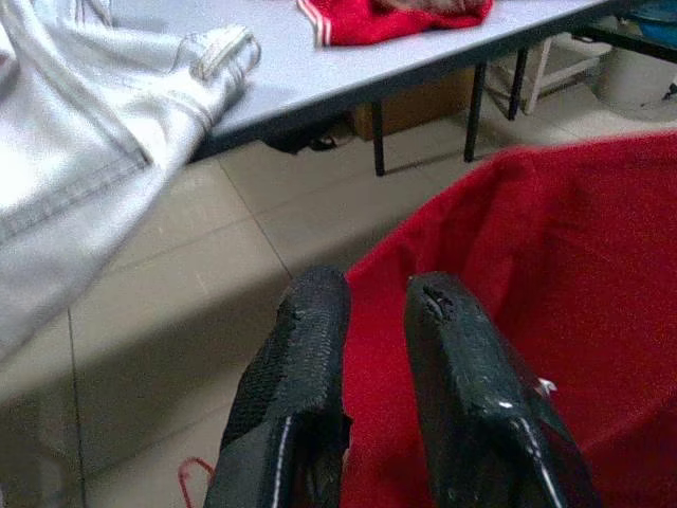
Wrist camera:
Taking depth into account, point (134,95) and point (26,265) are 10.3 cm apart.
The distance between the camera and point (424,26) comes out to 34.1 cm.
Taking depth into account, point (377,35) and point (424,26) are 4.2 cm apart.
The range from the camera to point (112,51) is 24.0 cm.
In this photo, of point (377,35) and point (593,205), the more distant one is point (377,35).
From where the picture was taken, point (134,95) is about 23.1 cm away.
The estimated depth of point (26,265) from the camera is 21.3 cm.
